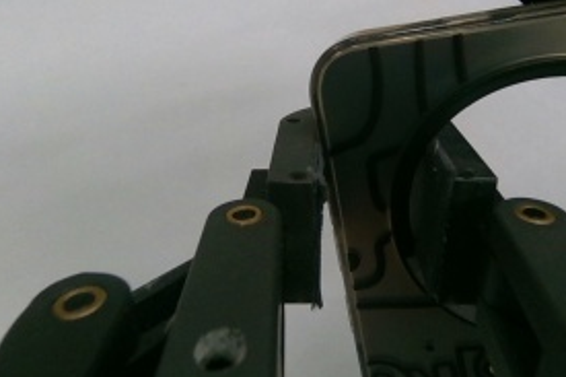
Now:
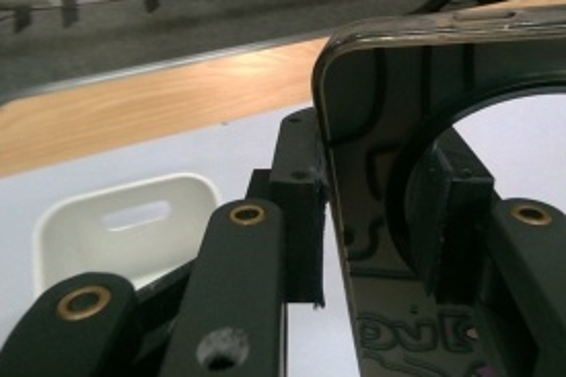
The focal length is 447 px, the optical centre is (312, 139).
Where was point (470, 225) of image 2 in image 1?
on the gripper
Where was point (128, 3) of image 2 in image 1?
out of view
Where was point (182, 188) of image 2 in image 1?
out of view
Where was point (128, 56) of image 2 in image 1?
out of view
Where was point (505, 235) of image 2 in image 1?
on the gripper
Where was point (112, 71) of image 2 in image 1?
out of view
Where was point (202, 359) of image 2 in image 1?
on the gripper
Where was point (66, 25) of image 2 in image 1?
out of view
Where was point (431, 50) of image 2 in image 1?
on the gripper
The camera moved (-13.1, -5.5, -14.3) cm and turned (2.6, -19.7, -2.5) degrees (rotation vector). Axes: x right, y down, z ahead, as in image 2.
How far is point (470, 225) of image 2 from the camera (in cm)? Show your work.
In image 1: it moves with the camera, so can't triangulate
Estimated depth ≈ 7.7 cm
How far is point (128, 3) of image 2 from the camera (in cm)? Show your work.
In image 1: out of view, so can't triangulate
Estimated depth ≈ 155.2 cm
